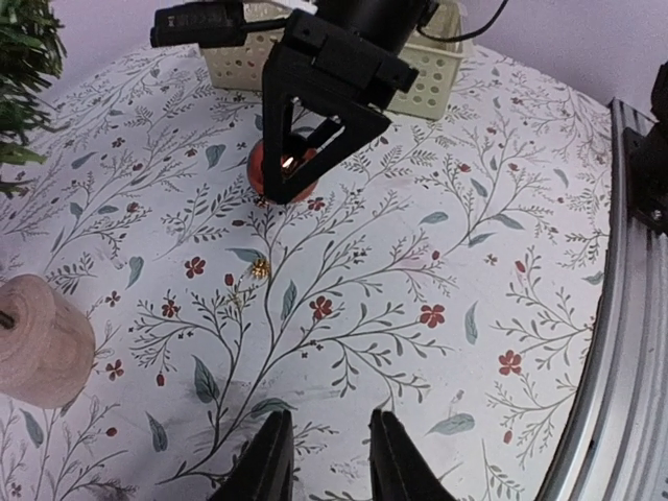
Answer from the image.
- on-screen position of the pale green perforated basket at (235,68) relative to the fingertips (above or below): above
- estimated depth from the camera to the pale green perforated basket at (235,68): 35 cm
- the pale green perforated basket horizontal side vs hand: left
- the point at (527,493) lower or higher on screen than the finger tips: lower
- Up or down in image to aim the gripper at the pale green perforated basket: up
